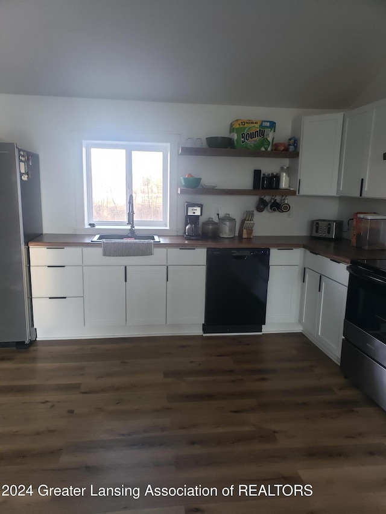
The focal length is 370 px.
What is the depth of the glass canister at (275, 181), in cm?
375.4
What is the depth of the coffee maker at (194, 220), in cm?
357.6
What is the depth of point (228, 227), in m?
3.660
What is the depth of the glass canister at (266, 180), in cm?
374.0
